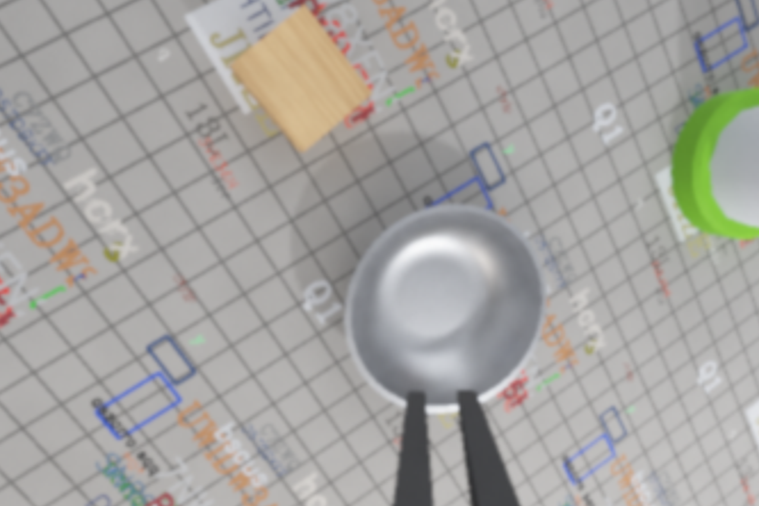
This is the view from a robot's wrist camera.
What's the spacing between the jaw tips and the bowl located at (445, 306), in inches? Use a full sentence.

The gap between the jaw tips and the bowl located at (445, 306) is about 5.6 in.

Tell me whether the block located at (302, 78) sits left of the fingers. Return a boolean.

True

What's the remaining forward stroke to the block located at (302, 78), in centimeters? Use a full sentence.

Measured along the approach axis, the fingertips are short of the block located at (302, 78) by 11.7 cm.

